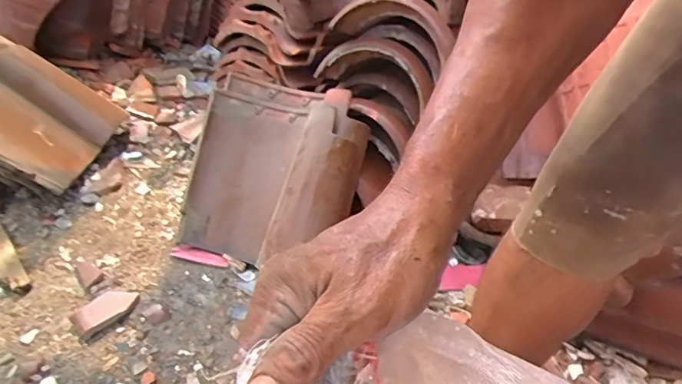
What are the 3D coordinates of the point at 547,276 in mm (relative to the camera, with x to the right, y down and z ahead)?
(196, 80, 473)

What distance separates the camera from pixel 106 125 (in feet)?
3.867

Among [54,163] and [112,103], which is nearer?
[54,163]

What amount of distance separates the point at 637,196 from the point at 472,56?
21.0 centimetres

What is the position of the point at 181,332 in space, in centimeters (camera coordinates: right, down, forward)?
(-24.9, 21.9, 77.7)

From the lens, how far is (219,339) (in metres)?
0.769

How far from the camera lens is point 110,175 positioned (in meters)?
1.015

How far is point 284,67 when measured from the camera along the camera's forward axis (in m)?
1.008

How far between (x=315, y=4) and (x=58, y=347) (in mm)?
747

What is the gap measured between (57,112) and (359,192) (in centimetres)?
72.6

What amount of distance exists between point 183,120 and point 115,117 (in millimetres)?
177

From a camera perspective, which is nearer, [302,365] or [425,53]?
[302,365]

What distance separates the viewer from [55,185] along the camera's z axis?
3.048 feet

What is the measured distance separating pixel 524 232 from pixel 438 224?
10.08 inches

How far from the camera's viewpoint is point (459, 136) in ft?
0.842

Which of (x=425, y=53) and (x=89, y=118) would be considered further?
(x=89, y=118)

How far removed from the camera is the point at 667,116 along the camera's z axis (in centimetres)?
35.3

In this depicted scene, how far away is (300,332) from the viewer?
0.220 m

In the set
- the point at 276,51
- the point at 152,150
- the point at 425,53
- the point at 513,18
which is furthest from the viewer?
the point at 152,150

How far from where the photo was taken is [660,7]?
353 millimetres

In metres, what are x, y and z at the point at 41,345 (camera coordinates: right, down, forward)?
(-0.448, 0.230, 0.745)

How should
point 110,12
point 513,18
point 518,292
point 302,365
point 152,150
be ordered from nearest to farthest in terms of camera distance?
point 302,365
point 513,18
point 518,292
point 152,150
point 110,12
